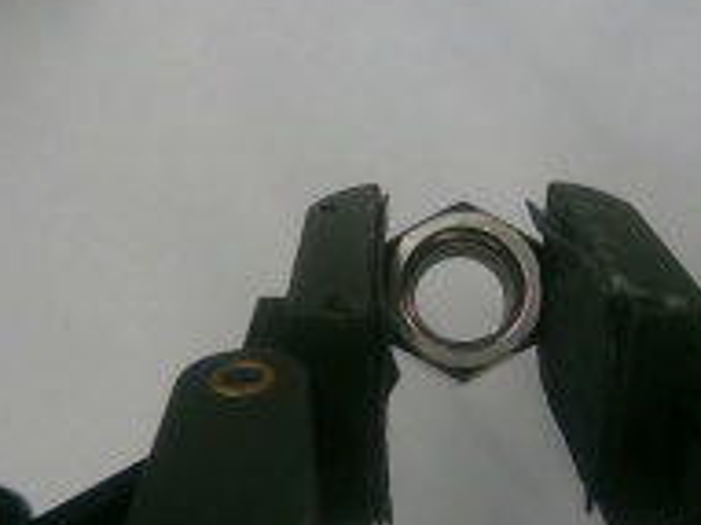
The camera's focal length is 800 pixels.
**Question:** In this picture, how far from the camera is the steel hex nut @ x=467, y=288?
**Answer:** 14.3 centimeters.

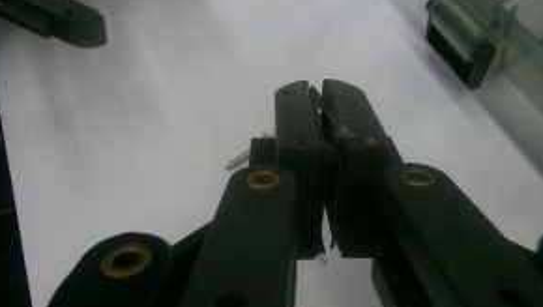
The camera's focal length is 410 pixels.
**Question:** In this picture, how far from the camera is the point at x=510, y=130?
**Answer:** 13.2 centimeters.

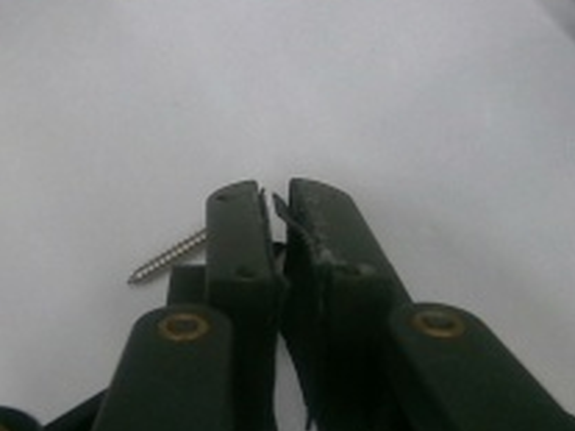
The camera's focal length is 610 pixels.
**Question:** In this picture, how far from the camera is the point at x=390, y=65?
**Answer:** 11.6 centimeters.

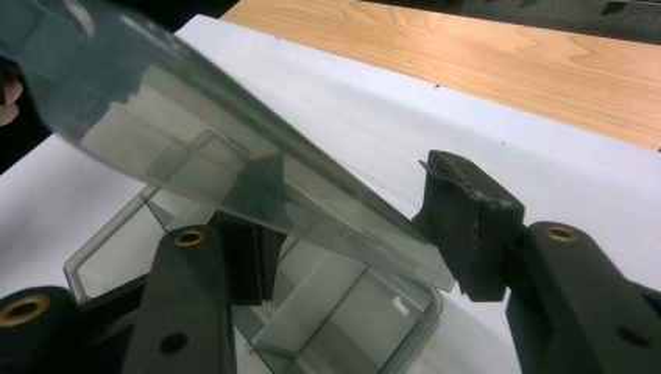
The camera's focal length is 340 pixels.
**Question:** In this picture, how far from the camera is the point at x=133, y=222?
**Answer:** 23.5 centimeters.

